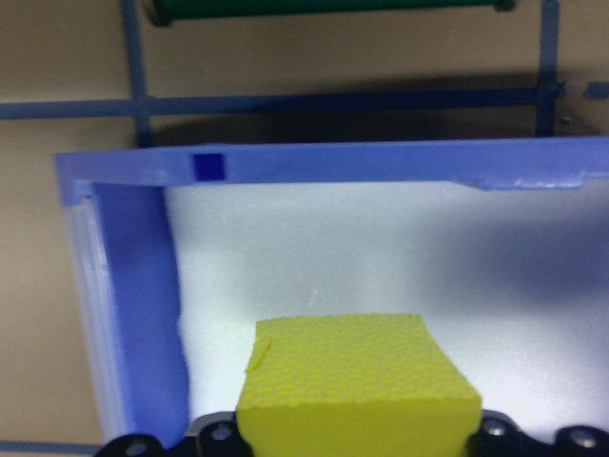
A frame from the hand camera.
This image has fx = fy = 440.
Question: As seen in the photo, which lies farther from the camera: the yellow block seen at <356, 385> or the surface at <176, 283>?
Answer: The surface at <176, 283>.

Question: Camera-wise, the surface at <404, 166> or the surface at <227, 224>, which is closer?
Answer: The surface at <404, 166>.

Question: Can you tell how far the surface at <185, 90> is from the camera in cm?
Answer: 26 centimetres.

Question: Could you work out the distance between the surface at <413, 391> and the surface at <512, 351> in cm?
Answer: 16 centimetres.

